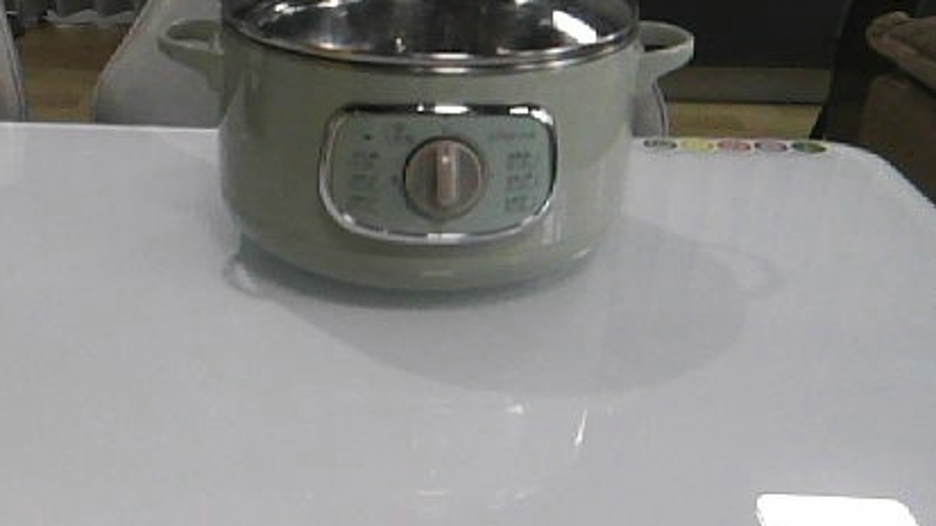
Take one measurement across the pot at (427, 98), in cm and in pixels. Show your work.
Actual span ≈ 25.0 cm
Opposite edges: (221, 9), (614, 206)
Span in pixels = √((614 − 221)² + (206 − 9)²) = 440 px
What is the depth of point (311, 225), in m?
0.601
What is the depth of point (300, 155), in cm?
58.6
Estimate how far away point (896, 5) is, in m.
2.043
